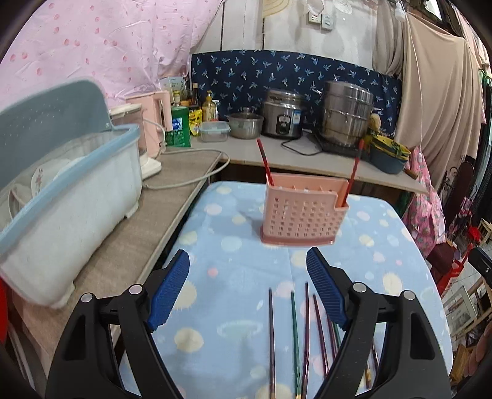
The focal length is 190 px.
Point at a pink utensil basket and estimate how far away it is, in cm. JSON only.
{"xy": [304, 212], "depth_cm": 36.3}
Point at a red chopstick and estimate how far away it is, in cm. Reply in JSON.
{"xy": [263, 155], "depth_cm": 36.8}
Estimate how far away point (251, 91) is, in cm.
107.7
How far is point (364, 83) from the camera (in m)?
0.889
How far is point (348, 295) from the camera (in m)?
0.066
